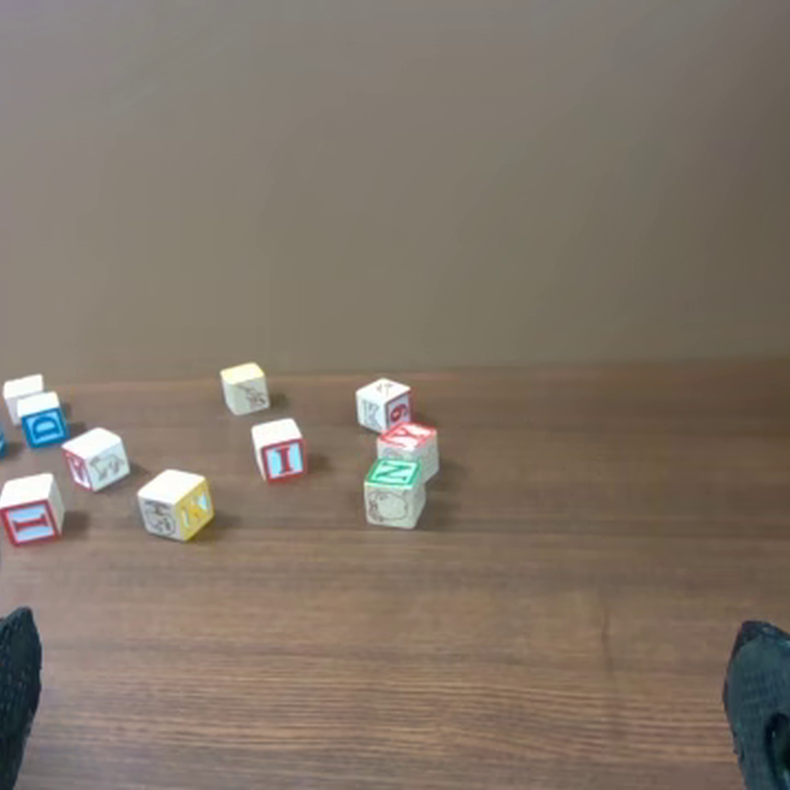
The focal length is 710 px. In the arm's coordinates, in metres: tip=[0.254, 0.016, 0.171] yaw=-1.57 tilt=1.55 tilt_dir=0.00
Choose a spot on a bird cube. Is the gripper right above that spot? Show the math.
Bird cube: at (174, 497)
Spot straight below the gripper: below the image
Error right in the image ≈ -0.136 m
Error up in the image ≈ 0.283 m
Image right, in the arm's axes = (cos(yaw), sin(yaw)) = (cos(-1.57), sin(-1.57)) = (0.001, -1.000)
Image up, in the arm's axes = (-sin(yaw), cos(yaw)) = (1.000, 0.001)
Move = error right × image right + error up × image up = -0.136 × (0.001, -1.000) + 0.283 × (1.000, 0.001) = (0.283, 0.136) m
Target = tip + move = (0.254, 0.016) + (0.283, 0.136) = (0.537, 0.152) m
Length of the move = √(0.283² + 0.136²) = 0.314 m
Lined up (within 0.02 m)? 0.314 ≥ 0.02, so no
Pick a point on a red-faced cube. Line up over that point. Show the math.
Red-faced cube: at (281, 453)
Spot straight below the gripper: below the image
Error right in the image ≈ -0.080 m
Error up in the image ≈ 0.342 m
Image right, in the arm's axes = (cos(yaw), sin(yaw)) = (cos(-1.57), sin(-1.57)) = (0.001, -1.000)
Image up, in the arm's axes = (-sin(yaw), cos(yaw)) = (1.000, 0.001)
Move = error right × image right + error up × image up = -0.080 × (0.001, -1.000) + 0.342 × (1.000, 0.001) = (0.342, 0.080) m
Target = tip + move = (0.254, 0.016) + (0.342, 0.080) = (0.596, 0.096) m
Length of the move = √(0.342² + 0.080²) = 0.351 m
Lined up already (within 0.02 m)? 0.351 ≥ 0.02, so no
